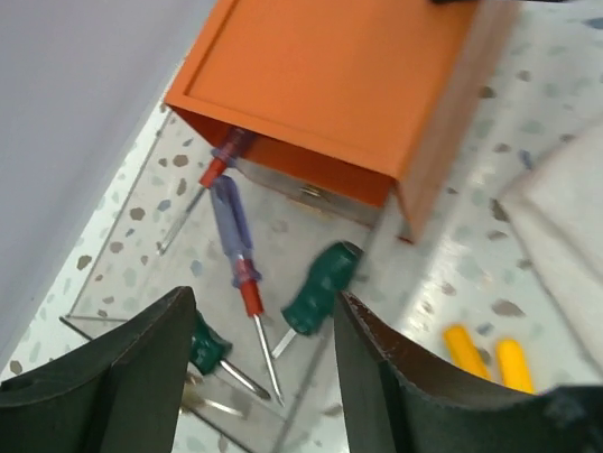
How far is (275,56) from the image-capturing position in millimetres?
264

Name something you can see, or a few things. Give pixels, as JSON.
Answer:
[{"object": "red collar", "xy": [249, 295]}, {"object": "clear shallow drawer", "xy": [135, 279]}]

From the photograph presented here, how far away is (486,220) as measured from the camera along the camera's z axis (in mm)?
339

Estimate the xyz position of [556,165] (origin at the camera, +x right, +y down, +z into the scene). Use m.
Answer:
(0.181, -0.043, 0.313)

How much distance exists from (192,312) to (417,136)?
0.147 meters

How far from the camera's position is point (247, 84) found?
0.264 m

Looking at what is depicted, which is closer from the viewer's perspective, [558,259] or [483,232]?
[558,259]

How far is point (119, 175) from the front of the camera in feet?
1.536

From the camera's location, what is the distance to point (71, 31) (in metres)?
0.405

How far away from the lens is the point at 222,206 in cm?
30.0

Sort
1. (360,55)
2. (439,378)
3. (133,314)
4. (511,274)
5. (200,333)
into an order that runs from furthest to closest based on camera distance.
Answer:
(133,314) > (511,274) > (200,333) > (360,55) > (439,378)

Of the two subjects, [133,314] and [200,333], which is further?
[133,314]

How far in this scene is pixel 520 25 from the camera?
376 millimetres

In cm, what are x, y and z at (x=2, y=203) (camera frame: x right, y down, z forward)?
(-29.1, -2.2, 41.1)

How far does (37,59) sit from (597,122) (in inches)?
18.43

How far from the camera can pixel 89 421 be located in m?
0.063

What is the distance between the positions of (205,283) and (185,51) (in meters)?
0.272

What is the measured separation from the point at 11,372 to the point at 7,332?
0.148ft
